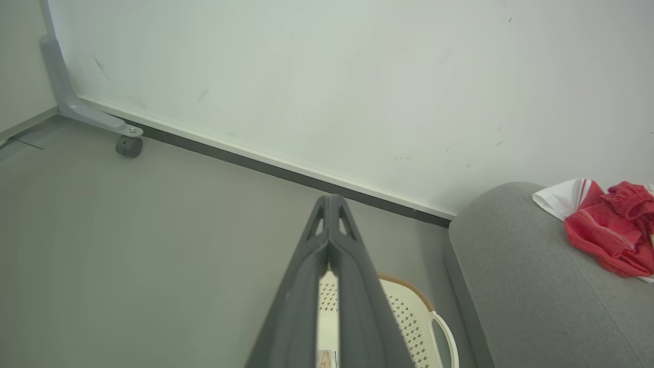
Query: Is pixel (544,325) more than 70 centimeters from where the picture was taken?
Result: no
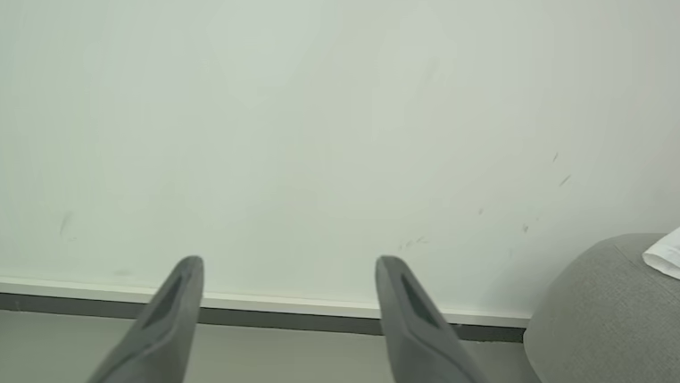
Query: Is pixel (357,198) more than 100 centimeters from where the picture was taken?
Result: no
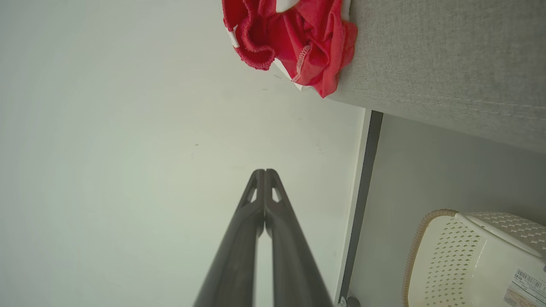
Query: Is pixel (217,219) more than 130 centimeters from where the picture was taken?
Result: no
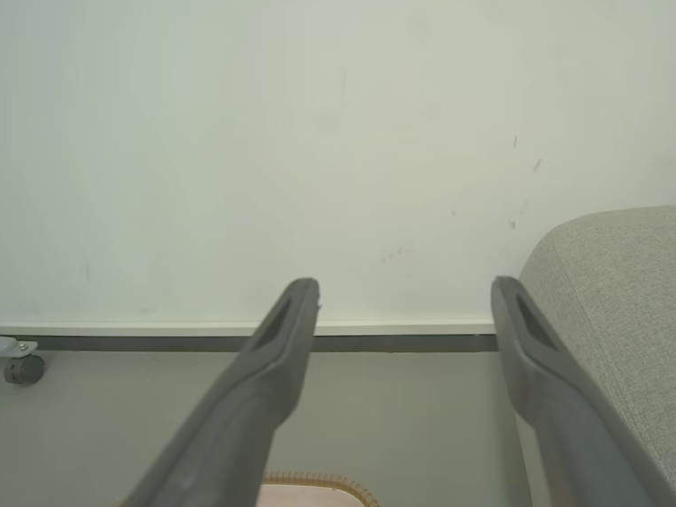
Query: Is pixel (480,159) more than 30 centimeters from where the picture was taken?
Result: yes
